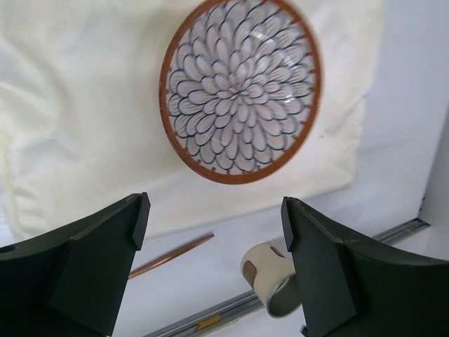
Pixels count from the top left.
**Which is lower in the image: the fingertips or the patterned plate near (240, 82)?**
In the image, the fingertips appear lower than the patterned plate near (240, 82).

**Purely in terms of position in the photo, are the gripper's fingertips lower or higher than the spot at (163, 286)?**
The gripper's fingertips are higher in the photo.

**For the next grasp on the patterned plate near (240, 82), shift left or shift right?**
Hmm, right.

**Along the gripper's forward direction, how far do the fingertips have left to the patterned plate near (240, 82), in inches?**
About 8 in along the axis.

